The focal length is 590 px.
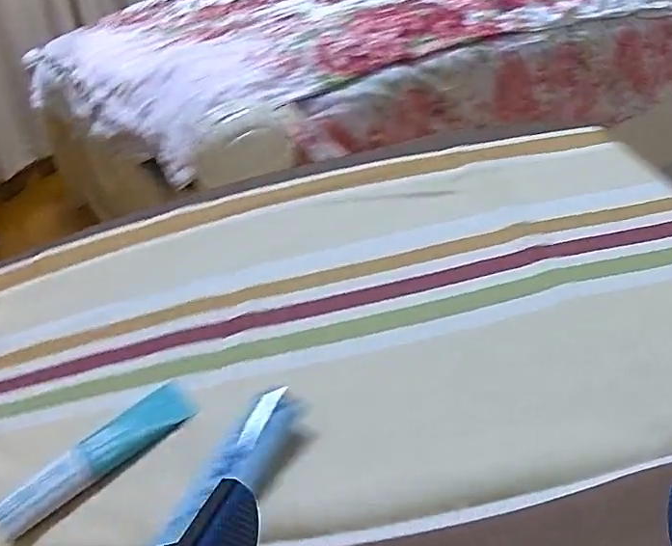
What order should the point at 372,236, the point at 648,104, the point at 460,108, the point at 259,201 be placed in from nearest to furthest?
the point at 372,236, the point at 259,201, the point at 460,108, the point at 648,104

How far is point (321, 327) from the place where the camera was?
24.7 centimetres

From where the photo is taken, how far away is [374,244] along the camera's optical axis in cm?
28.8

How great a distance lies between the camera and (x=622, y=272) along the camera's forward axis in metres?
0.229

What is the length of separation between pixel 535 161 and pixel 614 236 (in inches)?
3.47

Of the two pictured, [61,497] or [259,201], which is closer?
[61,497]

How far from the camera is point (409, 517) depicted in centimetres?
16.4

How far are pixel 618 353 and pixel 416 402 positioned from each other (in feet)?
0.248

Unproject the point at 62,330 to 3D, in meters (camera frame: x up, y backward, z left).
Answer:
(-0.027, -0.294, 0.149)

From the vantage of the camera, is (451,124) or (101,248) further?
(451,124)

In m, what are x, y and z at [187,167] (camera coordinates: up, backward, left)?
(0.097, -0.529, 0.139)

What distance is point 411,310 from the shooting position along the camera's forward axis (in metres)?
0.241

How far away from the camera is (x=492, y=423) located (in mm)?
185

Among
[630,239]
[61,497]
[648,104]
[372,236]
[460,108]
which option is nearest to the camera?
[61,497]

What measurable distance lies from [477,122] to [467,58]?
0.082 metres

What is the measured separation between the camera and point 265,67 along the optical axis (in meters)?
0.580

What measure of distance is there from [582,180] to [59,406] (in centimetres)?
28.7

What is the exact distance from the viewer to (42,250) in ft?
1.252

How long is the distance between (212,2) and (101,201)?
2.227 ft

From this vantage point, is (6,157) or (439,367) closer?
(439,367)

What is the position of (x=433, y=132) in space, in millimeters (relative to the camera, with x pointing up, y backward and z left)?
(159, -647, -105)

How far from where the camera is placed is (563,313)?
218mm

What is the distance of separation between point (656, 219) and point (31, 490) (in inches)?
11.77
